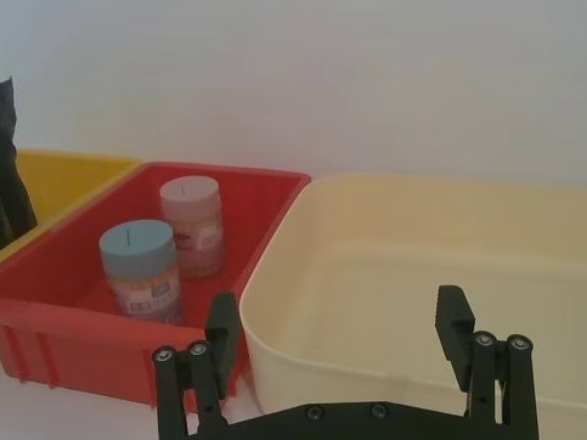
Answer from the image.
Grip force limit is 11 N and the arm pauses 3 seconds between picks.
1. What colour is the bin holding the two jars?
The bin is red.
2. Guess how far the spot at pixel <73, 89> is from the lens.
57.1 cm
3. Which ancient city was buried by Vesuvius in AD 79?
Pompeii was buried when Vesuvius erupted in AD 79.
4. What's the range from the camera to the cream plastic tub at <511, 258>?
44.2 cm
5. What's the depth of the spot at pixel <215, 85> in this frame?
52.2 cm
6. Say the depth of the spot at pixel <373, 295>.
40.9 cm
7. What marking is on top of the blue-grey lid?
It has a short dark line on it.
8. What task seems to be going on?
Moving or sorting jars between bins.
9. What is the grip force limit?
11 N.
